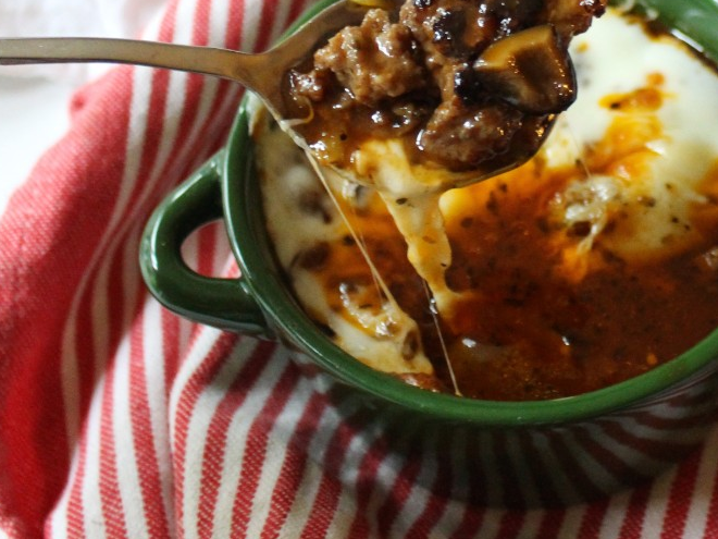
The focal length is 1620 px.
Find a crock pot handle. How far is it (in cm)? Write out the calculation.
Position in the image: (180, 274)
Edge pixels: (172, 192), (221, 328)
Span in the image = sqrt((221 - 172)**2 + (328 - 192)**2) = 145 px
Actual span ~ 2.7 cm
Distance from the camera = focal length * actual span / span in the image = 1620 * 2.7 / 145 = 30.2 cm
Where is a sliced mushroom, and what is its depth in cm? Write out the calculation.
Position in the image: (528, 71)
Edge pixels: (479, 56), (573, 85)
Span in the image = sqrt((573 - 479)**2 + (85 - 56)**2) = 98 px
Actual span ~ 1.7 cm
Distance from the camera = focal length * actual span / span in the image = 1620 * 1.7 / 98 = 28.1 cm
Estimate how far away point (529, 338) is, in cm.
31.5
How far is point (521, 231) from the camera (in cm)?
32.8
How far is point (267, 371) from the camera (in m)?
0.333
